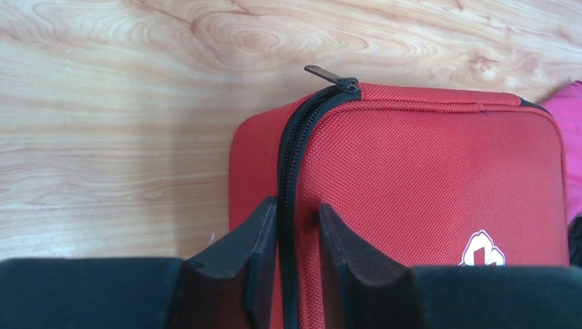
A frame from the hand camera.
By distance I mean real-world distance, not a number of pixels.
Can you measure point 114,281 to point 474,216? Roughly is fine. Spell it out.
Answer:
twenty centimetres
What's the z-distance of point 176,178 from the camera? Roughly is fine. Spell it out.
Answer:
twenty centimetres
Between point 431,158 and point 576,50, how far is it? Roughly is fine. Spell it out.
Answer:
fifty-one centimetres
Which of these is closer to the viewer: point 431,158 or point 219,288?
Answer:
point 219,288
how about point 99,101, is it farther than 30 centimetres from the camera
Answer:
no
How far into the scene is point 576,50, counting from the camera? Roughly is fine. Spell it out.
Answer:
forty-eight centimetres
